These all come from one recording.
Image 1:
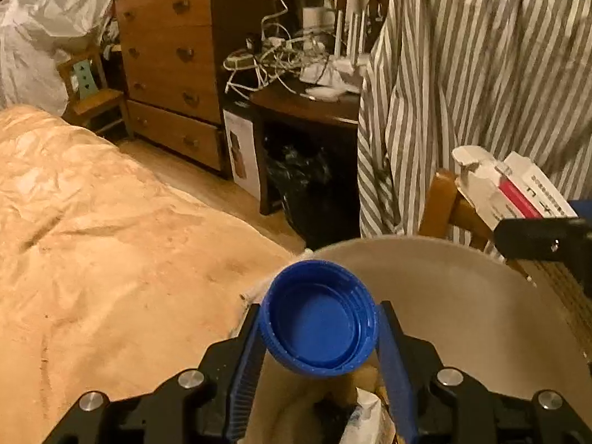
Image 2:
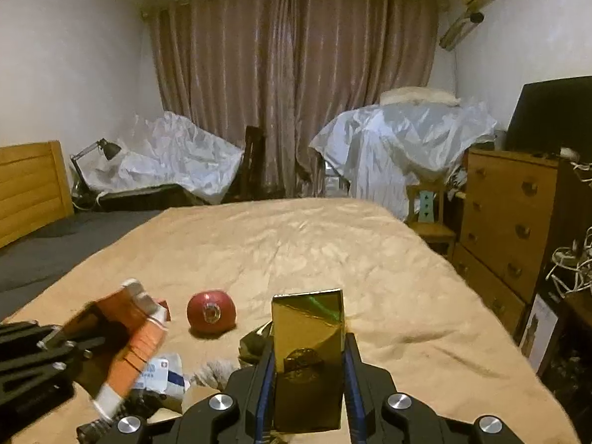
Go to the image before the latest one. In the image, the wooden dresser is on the left.
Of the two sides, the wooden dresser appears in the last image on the right.
